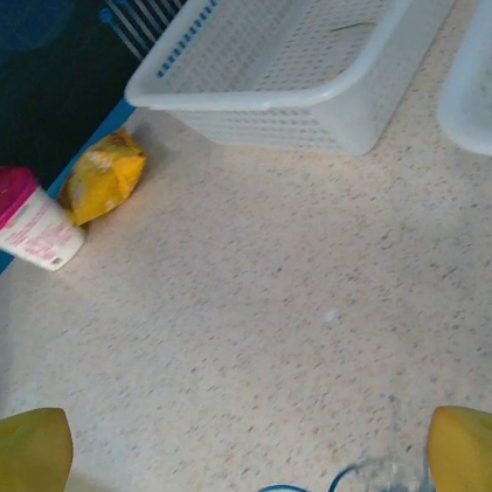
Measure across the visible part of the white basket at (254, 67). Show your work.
Actual size: about 25.9 cm
Opposite edges: (140, 65), (417, 65)
Size in pixels = 417 - 140 = 277 px
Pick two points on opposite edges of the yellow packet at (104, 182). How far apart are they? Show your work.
Actual size: about 7.6 cm
Opposite edges: (84, 152), (119, 204)
Size in pixels = sqrt((119 - 84)^2 + (204 - 152)^2) = 63 px
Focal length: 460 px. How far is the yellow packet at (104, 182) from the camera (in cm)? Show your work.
Distance = focal length * actual size / size in pixels = 460 * 7.6 / 63 = 55.5 cm
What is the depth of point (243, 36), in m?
0.522
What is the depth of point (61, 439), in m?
0.092
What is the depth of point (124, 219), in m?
0.524
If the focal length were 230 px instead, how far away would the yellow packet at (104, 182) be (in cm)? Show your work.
Distance = focal length * actual size / size in pixels = 230 * 7.6 / 63 = 27.7 cm
